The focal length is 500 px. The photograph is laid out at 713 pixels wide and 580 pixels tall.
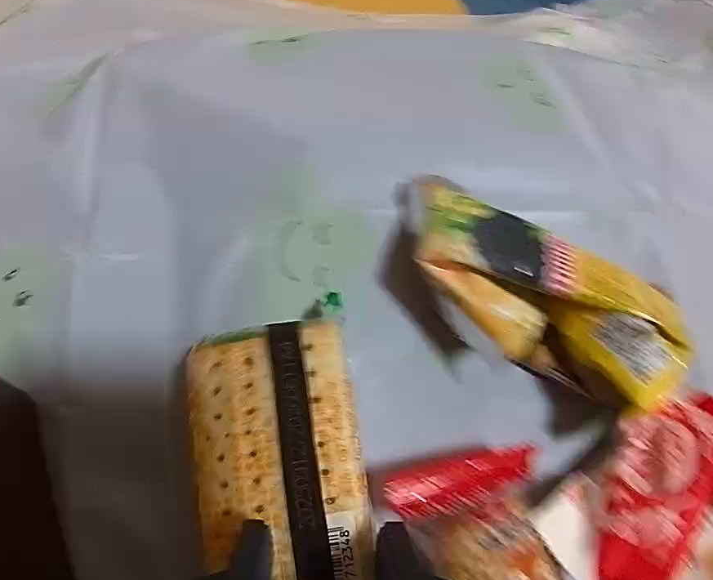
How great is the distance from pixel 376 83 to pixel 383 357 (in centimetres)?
14.9

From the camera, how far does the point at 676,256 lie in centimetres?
20.8

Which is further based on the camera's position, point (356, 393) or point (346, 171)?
point (346, 171)

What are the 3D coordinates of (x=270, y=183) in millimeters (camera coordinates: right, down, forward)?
(-34, -45, 204)

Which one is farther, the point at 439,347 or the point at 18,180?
the point at 18,180

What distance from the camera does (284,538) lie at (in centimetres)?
10.6

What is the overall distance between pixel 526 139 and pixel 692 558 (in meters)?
0.194

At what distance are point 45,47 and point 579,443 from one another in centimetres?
37.7

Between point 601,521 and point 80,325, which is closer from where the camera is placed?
point 601,521

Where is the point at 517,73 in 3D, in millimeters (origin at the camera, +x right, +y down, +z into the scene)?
(91, -128, 262)

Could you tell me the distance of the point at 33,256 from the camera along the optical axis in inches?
7.23

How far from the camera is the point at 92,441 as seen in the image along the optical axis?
148mm

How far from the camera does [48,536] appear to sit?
0.120 metres

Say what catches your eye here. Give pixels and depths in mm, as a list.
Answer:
- yellow packet (555, 297): 160 mm
- cracker pack (282, 469): 114 mm

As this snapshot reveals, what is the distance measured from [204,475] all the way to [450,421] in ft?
0.271

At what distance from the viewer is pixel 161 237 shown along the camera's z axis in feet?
0.623

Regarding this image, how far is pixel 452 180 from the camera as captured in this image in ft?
0.697

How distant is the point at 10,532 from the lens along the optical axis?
0.331 feet
